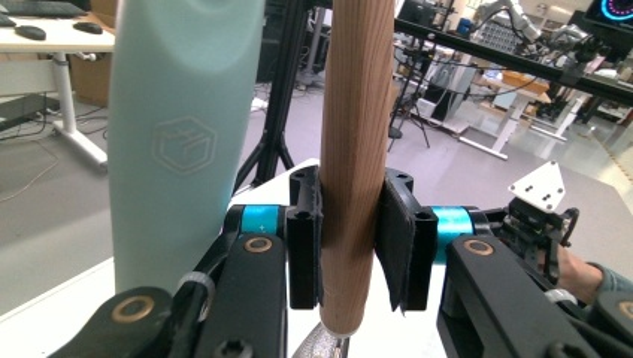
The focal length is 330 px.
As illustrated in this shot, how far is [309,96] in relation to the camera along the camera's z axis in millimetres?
3542

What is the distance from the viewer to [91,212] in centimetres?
137.5

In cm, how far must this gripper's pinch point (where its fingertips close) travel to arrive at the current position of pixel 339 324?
4.8

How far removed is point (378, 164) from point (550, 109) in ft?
19.782

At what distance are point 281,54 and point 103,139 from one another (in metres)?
1.188

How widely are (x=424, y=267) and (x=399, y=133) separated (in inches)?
125.01

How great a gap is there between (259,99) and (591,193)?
11.014ft

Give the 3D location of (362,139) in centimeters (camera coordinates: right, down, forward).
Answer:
(1.2, -1.0, 8.6)

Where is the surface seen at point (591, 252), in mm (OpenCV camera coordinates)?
(1859, 505, 2172)

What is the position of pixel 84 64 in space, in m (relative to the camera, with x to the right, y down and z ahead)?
(-1.477, -0.721, 2.041)

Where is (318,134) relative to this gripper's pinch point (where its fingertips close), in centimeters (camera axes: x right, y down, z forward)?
(0.6, -37.2, 261.9)

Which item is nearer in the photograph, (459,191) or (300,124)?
(459,191)

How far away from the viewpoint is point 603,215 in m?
2.773

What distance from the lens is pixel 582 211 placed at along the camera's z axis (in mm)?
2742

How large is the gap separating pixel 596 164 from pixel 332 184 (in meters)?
5.311

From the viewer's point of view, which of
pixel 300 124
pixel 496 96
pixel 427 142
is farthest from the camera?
pixel 496 96

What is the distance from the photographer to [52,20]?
1.363 metres

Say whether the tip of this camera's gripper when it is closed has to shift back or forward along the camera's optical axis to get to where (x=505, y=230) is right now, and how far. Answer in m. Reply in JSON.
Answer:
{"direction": "forward", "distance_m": 0.313}

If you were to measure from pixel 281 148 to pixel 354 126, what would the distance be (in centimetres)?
160.4

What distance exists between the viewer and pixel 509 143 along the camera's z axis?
153.36 inches

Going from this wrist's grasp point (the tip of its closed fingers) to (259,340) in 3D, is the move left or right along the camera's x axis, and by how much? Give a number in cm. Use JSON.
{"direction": "left", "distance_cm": 1.8}

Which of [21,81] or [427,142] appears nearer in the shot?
[21,81]

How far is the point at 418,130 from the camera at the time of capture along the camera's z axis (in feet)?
11.397

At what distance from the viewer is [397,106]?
131.82 inches

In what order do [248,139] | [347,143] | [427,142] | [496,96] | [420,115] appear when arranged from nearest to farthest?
1. [347,143]
2. [248,139]
3. [427,142]
4. [420,115]
5. [496,96]

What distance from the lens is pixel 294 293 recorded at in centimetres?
8.3

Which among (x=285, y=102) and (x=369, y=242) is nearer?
(x=369, y=242)
